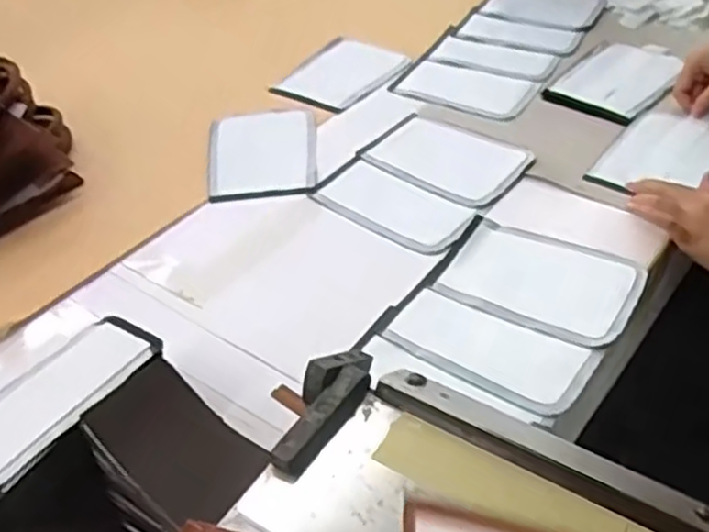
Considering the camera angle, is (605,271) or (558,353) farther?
(605,271)

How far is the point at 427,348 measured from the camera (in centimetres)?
65.4

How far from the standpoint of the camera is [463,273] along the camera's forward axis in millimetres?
722

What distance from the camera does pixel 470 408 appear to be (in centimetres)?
45.7

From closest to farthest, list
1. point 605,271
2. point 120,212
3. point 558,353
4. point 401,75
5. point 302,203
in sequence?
point 558,353, point 605,271, point 302,203, point 120,212, point 401,75

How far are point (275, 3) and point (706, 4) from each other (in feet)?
2.348

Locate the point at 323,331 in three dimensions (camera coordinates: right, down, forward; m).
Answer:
(-0.029, 0.062, 0.700)

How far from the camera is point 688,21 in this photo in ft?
3.542

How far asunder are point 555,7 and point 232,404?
847 mm

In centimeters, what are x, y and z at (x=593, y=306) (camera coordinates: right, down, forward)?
(22.2, 3.8, 67.3)

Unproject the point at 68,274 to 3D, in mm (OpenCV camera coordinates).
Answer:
(-327, 10, 859)

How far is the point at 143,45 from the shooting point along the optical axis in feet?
4.005

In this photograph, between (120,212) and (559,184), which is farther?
(120,212)

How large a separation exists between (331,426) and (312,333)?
0.261 meters

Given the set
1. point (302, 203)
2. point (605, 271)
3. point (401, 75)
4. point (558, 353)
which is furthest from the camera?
point (401, 75)

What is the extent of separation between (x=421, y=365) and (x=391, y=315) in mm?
66

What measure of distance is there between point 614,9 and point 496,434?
0.914 m

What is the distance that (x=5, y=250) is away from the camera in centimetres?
83.7

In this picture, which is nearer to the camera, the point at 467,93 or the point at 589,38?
the point at 467,93

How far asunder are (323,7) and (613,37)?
0.511 metres

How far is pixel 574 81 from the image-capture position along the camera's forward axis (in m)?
0.977

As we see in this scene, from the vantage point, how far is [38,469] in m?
0.518

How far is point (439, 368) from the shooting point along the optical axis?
64.0 centimetres
